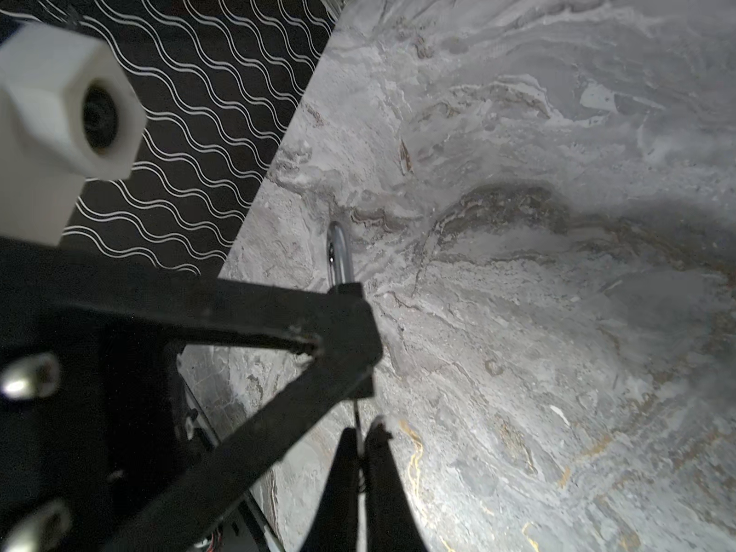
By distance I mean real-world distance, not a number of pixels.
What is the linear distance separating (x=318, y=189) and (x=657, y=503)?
1.421 feet

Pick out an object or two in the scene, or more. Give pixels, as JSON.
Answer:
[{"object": "thin key", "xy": [357, 413]}]

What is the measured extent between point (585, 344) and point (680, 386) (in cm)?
5.0

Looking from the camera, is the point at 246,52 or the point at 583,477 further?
the point at 246,52

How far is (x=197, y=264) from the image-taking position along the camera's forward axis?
57.4 cm

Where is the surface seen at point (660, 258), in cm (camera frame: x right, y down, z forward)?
(19.9, -1.1, 21.4)

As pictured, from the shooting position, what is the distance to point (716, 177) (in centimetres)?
21.0

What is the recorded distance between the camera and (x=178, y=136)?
1.624ft

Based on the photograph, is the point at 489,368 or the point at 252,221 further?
the point at 252,221

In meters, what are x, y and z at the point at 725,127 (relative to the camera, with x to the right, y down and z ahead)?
(0.244, -0.095, 0.214)

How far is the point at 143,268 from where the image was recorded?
6.0 centimetres

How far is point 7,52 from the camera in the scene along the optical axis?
7.7 cm

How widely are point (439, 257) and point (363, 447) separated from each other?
0.241 m

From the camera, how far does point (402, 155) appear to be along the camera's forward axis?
37.5 centimetres

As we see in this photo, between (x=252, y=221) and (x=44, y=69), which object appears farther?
(x=252, y=221)

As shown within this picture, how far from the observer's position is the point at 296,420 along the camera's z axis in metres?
0.065

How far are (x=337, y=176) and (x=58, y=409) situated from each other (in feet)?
1.352

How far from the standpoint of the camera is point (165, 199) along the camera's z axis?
0.507m
